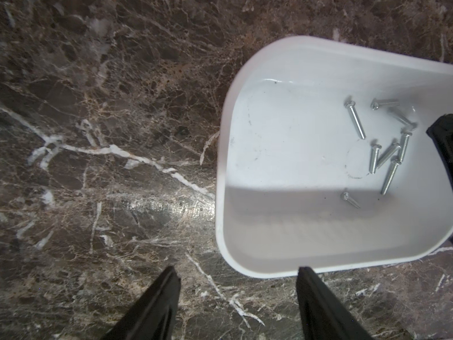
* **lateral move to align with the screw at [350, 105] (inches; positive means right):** 4.3
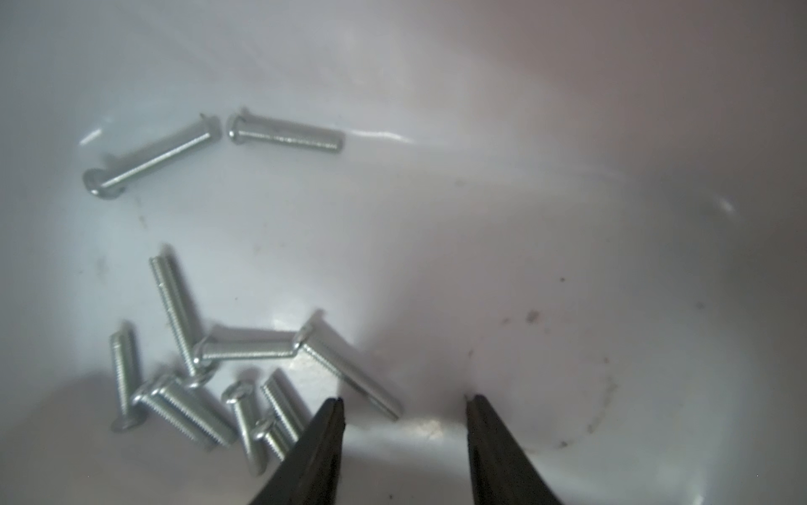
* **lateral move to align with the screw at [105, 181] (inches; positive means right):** -3.8
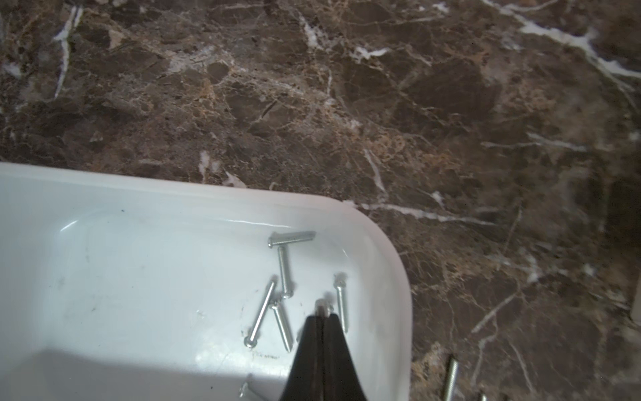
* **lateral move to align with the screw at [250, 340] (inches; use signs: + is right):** -1.9
